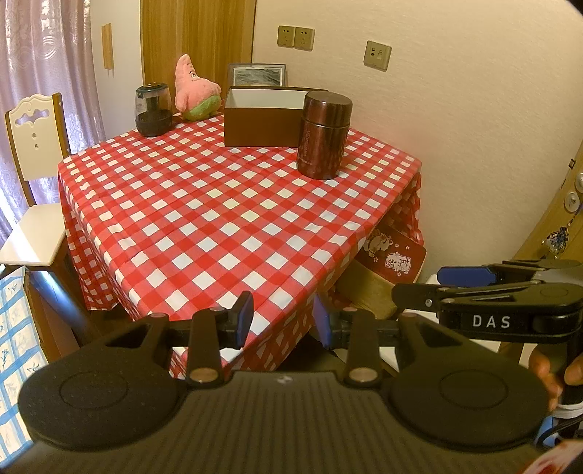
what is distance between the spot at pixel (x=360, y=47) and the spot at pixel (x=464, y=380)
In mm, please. Approximately 962mm.
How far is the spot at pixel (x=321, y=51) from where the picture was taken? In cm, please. Depth: 82.8cm.
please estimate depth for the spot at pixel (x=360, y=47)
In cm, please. Its depth is about 73.1cm.
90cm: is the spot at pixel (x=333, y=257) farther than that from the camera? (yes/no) No
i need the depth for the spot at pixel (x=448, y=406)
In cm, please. The spot at pixel (x=448, y=406) sits about 4.3cm away.
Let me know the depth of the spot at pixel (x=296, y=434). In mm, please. Roughly 42mm from the viewpoint.
